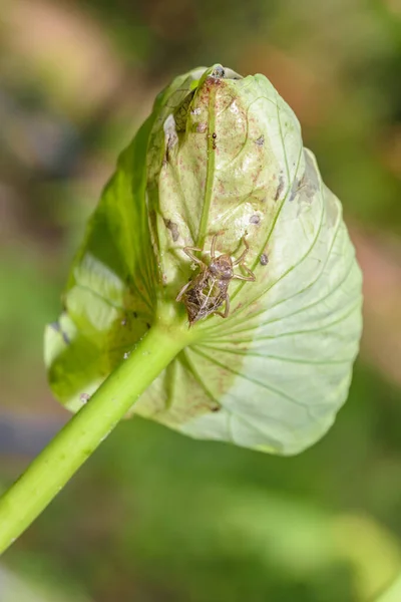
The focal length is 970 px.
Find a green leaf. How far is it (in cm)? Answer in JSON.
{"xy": [269, 318], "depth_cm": 22.0}
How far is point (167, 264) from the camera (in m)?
0.21
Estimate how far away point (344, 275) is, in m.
0.23
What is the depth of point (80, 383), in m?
0.26
